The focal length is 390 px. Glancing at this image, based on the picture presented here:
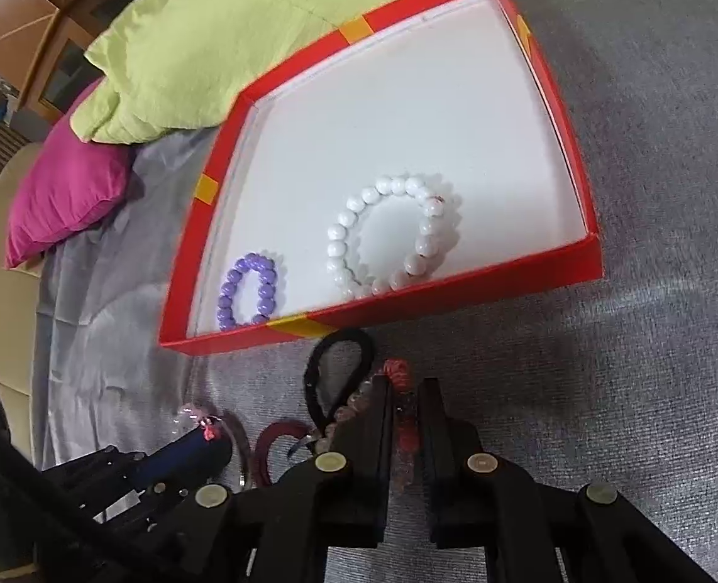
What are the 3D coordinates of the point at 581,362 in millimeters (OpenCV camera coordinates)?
(77, 25, 117)

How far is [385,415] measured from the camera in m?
0.098

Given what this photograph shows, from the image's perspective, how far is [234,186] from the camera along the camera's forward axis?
0.317m

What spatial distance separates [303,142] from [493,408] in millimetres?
230

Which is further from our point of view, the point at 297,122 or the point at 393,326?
the point at 297,122

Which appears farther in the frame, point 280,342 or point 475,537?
point 280,342

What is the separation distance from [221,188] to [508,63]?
0.249 m

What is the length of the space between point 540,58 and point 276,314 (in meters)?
0.192

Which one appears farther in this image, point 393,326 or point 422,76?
point 422,76

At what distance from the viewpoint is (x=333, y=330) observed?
0.591ft

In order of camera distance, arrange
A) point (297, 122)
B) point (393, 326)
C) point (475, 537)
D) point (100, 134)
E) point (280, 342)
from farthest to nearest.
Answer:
point (100, 134)
point (297, 122)
point (280, 342)
point (393, 326)
point (475, 537)

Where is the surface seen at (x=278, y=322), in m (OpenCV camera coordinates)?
(-0.037, 0.014, 0.173)

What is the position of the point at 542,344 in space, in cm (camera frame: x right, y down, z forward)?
(6.6, 2.0, 12.7)

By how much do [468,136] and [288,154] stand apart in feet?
0.490

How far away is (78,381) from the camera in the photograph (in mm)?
456

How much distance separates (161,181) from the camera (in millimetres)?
535

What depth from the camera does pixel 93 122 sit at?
449 millimetres

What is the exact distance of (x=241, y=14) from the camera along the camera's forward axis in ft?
1.004

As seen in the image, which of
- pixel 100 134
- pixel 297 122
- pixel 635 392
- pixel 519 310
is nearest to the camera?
pixel 635 392

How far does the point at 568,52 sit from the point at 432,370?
200 millimetres

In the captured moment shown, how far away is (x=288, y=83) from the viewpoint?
334 mm

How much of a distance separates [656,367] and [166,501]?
0.729ft

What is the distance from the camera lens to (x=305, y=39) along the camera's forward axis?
0.317m
